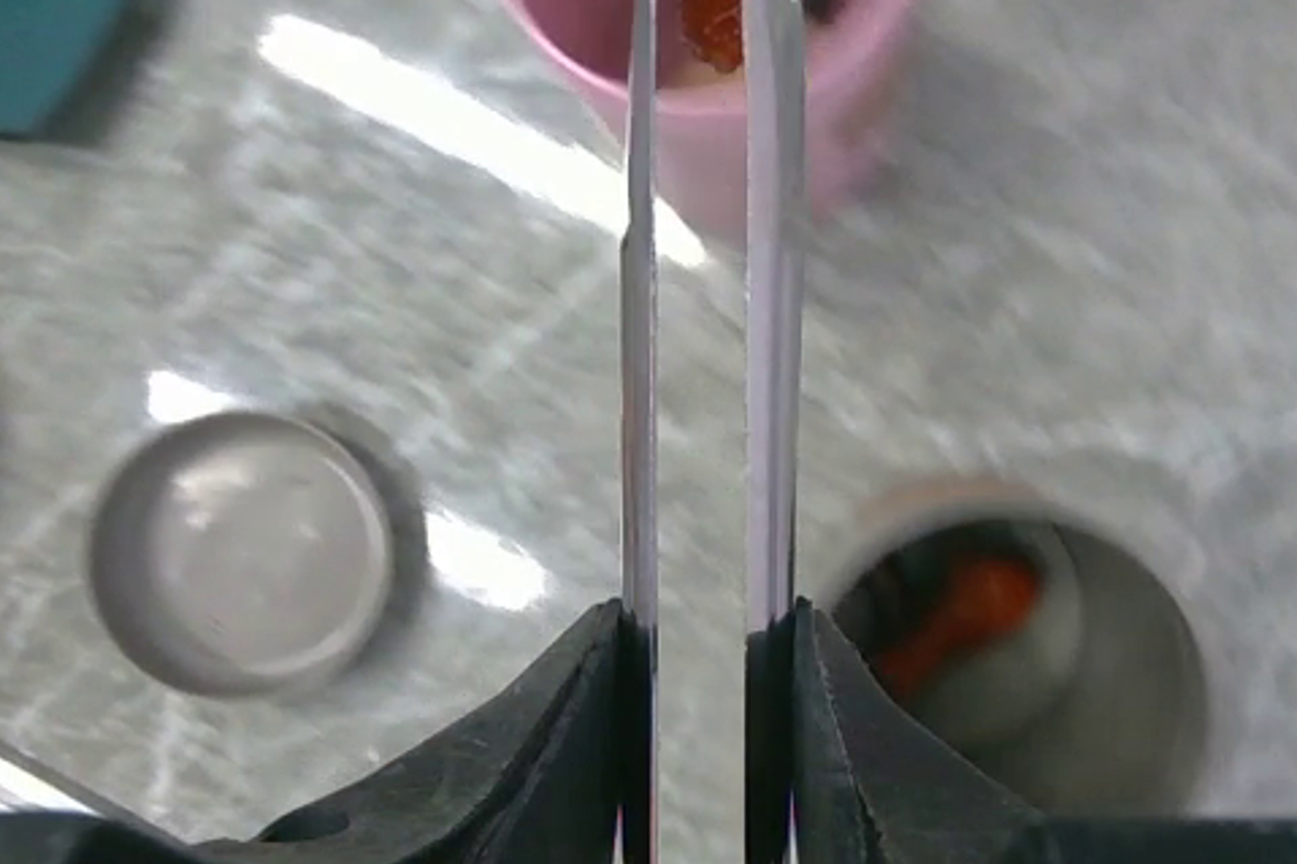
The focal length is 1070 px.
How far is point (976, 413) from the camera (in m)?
0.40
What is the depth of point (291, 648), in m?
0.43
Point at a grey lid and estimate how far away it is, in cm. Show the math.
Position in the image: (242, 543)
Opposite edges: (90, 555), (391, 555)
Span in the image = 391 - 90 = 301 px
Actual span ~ 11.7 cm
Depth = focal length * actual span / span in the image = 1070 * 11.7 / 301 = 41.6 cm
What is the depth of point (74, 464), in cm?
43.9
